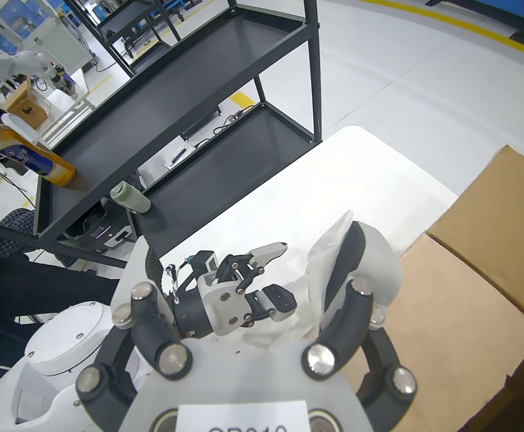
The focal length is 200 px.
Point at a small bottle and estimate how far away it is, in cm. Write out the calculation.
Location: (124, 194)
Edge pixels: (126, 206), (136, 188)
Apparent span = √((136 − 126)² + (206 − 188)²) = 21 px
Actual span ≈ 7.5 cm
Distance from the camera = focal length × actual span / apparent span = 200 × 7.5 / 21 = 71.4 cm
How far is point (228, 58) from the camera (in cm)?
46.8
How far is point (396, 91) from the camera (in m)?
1.159
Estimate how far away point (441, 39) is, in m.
1.240
